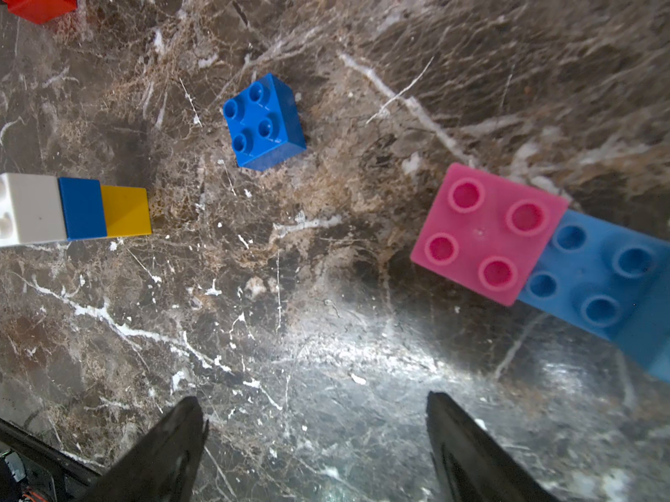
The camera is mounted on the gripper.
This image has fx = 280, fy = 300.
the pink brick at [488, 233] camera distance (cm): 8.7
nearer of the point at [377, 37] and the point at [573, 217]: point at [573, 217]
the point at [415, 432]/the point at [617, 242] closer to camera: point at [617, 242]
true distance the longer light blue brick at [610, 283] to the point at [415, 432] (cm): 10.1
